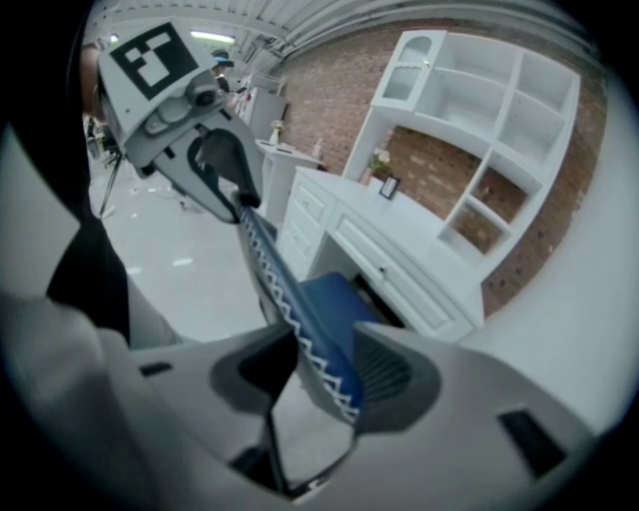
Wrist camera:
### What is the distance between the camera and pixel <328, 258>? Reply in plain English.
In camera coordinates, pixel <328, 258> has a depth of 82.6 centimeters.

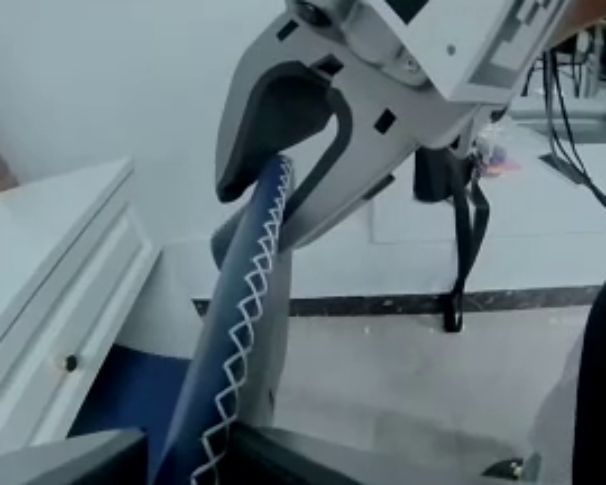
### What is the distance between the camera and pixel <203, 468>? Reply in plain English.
In camera coordinates, pixel <203, 468> has a depth of 9.1 centimeters.

